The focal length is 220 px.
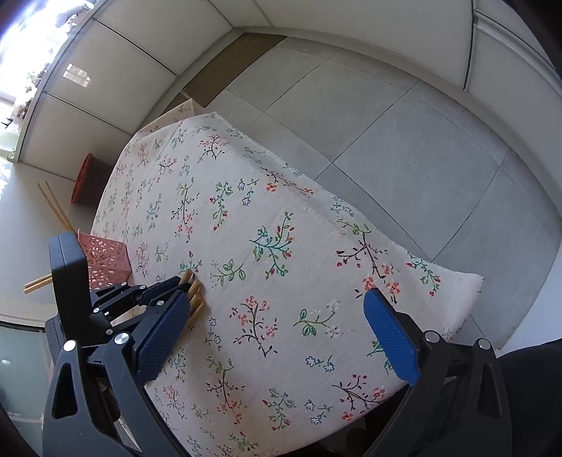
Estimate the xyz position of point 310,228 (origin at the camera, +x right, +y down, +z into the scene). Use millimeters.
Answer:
(27, -3, 174)

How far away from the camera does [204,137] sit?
26.9 cm

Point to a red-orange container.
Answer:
(84, 179)

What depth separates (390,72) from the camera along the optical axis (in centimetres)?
42.3

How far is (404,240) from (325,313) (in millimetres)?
301

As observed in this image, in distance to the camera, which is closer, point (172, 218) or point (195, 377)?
point (195, 377)

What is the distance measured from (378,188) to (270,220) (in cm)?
31.2

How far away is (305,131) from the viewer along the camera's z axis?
510 mm

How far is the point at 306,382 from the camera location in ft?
0.487

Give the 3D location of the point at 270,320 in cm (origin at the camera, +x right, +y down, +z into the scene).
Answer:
(-0.6, 7.5, 17.5)

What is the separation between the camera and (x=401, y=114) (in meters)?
0.397

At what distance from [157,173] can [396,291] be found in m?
0.366

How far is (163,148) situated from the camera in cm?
32.5

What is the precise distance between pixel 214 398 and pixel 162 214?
251 mm

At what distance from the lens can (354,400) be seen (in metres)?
0.127

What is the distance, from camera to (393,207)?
1.266 feet

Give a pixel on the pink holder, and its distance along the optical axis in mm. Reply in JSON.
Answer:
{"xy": [105, 256], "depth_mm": 270}

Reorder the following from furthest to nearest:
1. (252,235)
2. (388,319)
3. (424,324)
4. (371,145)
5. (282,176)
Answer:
(371,145), (282,176), (252,235), (424,324), (388,319)

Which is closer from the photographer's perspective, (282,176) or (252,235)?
(252,235)
